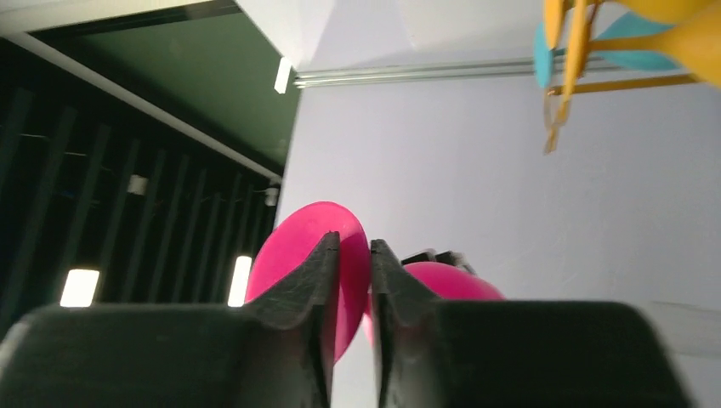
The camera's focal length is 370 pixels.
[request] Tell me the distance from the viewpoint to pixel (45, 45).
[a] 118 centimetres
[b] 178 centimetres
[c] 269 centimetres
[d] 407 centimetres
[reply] b
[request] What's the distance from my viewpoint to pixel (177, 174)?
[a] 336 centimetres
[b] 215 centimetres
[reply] b
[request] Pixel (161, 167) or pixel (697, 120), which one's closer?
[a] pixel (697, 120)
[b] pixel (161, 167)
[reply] a
